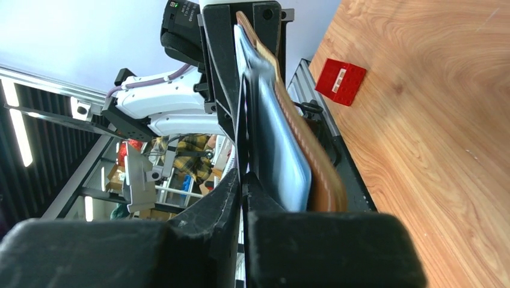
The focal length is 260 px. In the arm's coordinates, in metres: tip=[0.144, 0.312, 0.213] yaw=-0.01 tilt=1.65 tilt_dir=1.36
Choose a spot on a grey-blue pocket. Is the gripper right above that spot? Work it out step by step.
Grey-blue pocket: at (276, 144)
Going straight down, the gripper lands at: (495, 241)
Gap right in the image: about 0.040 m (measured in the arm's xy plane; from this camera angle, the point appears left of the landing spot)
Gap up in the image: about -0.018 m (measured in the arm's xy plane; from this camera angle, the point appears above the landing spot)
Image right, in the arm's axes = (cos(yaw), sin(yaw)) = (cos(-0.01), sin(-0.01)) = (1.000, -0.010)
Image up, in the arm's axes = (-sin(yaw), cos(yaw)) = (0.010, 1.000)
Move = gap right * image right + gap up * image up = 0.040 * (1.000, -0.010) + (-0.018) * (0.010, 1.000) = (0.040, -0.018) m
Target = tip + move = (0.144, 0.312) + (0.040, -0.018) = (0.184, 0.294) m
Length of the move = sqrt(0.040^2 + (-0.018)^2) = 0.044 m
Lined up (within 0.02 m)? 0.044 >= 0.02, so no
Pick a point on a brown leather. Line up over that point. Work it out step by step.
Brown leather: at (319, 180)
Going straight down, the gripper lands at: (495, 241)
Gap right in the image: about 0.050 m (measured in the arm's xy plane; from this camera angle, the point appears left of the landing spot)
Gap up in the image: about -0.045 m (measured in the arm's xy plane; from this camera angle, the point appears above the landing spot)
Image right, in the arm's axes = (cos(yaw), sin(yaw)) = (cos(-0.01), sin(-0.01)) = (1.000, -0.010)
Image up, in the arm's axes = (-sin(yaw), cos(yaw)) = (0.010, 1.000)
Move = gap right * image right + gap up * image up = 0.050 * (1.000, -0.010) + (-0.045) * (0.010, 1.000) = (0.050, -0.045) m
Target = tip + move = (0.144, 0.312) + (0.050, -0.045) = (0.194, 0.267) m
Length of the move = sqrt(0.050^2 + (-0.045)^2) = 0.067 m
Lined up before the move (within 0.02 m)? 0.067 >= 0.02, so no
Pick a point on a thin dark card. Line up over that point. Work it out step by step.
Thin dark card: at (243, 126)
Going straight down, the gripper lands at: (495, 241)
Gap right in the image: about 0.021 m (measured in the arm's xy plane; from this camera angle, the point appears left of the landing spot)
Gap up in the image: about 0.016 m
Image right, in the arm's axes = (cos(yaw), sin(yaw)) = (cos(-0.01), sin(-0.01)) = (1.000, -0.010)
Image up, in the arm's axes = (-sin(yaw), cos(yaw)) = (0.010, 1.000)
Move = gap right * image right + gap up * image up = 0.021 * (1.000, -0.010) + 0.016 * (0.010, 1.000) = (0.021, 0.016) m
Target = tip + move = (0.144, 0.312) + (0.021, 0.016) = (0.165, 0.328) m
Length of the move = sqrt(0.021^2 + 0.016^2) = 0.026 m
Lined up before the move (within 0.02 m)? 0.026 >= 0.02, so no
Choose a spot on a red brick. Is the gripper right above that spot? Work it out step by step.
Red brick: at (341, 82)
Going straight down, the gripper lands at: (495, 241)
Gap right in the image: about -0.014 m
Gap up in the image: about 0.276 m
Image right, in the arm's axes = (cos(yaw), sin(yaw)) = (cos(-0.01), sin(-0.01)) = (1.000, -0.010)
Image up, in the arm's axes = (-sin(yaw), cos(yaw)) = (0.010, 1.000)
Move = gap right * image right + gap up * image up = -0.014 * (1.000, -0.010) + 0.276 * (0.010, 1.000) = (-0.011, 0.276) m
Target = tip + move = (0.144, 0.312) + (-0.011, 0.276) = (0.133, 0.588) m
Length of the move = sqrt((-0.011)^2 + 0.276^2) = 0.276 m
Lined up (within 0.02 m)? 0.276 >= 0.02, so no
